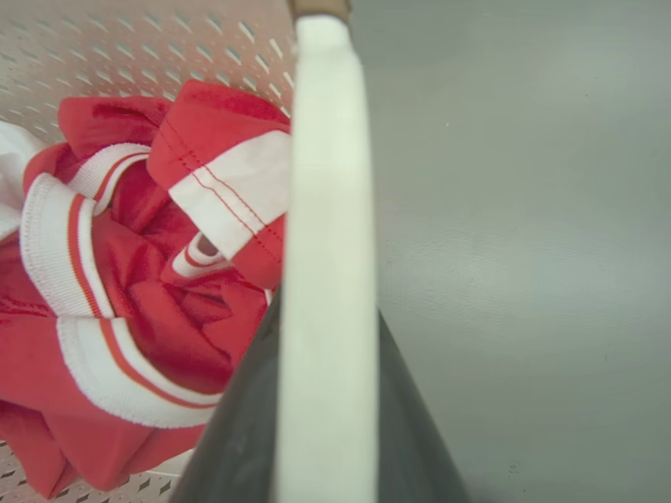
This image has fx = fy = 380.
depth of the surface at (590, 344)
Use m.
~0.313 m
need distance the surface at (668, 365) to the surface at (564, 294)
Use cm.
~10.2 cm
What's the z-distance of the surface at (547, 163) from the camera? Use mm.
~340 mm
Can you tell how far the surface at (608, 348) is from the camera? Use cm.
~31.0 cm
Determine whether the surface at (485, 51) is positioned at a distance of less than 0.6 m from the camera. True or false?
true
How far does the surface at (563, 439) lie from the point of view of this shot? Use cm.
~30.2 cm
